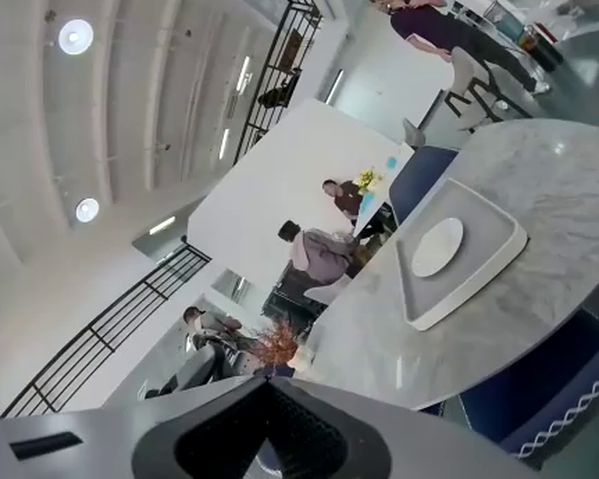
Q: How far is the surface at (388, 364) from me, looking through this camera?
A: 381 millimetres, roughly.
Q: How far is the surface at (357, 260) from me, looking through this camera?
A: 1744 millimetres, roughly.
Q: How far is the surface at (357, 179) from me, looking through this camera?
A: 1789 millimetres, roughly.
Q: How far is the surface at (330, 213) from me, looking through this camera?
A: 3447 millimetres, roughly.
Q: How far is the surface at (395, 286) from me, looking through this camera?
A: 576 millimetres, roughly.
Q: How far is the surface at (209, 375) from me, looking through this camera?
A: 190 millimetres, roughly.
